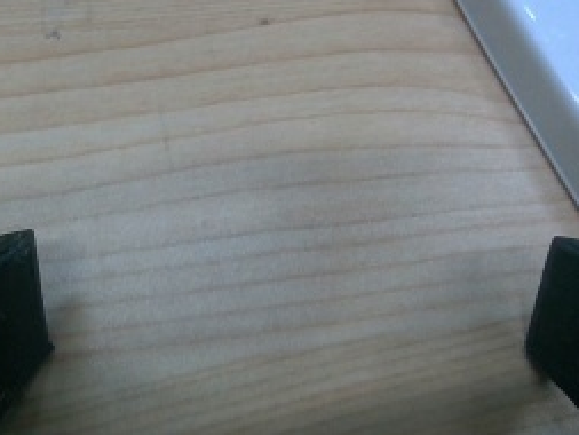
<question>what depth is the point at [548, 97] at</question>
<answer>0.118 m</answer>
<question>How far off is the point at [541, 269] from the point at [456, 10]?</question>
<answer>0.074 m</answer>
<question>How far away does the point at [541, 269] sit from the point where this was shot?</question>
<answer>0.108 m</answer>
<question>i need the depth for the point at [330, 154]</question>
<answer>0.115 m</answer>
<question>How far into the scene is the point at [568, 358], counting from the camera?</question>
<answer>0.081 m</answer>
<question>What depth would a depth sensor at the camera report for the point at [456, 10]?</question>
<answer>0.140 m</answer>
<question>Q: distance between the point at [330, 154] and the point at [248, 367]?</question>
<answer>0.051 m</answer>
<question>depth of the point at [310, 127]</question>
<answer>0.118 m</answer>
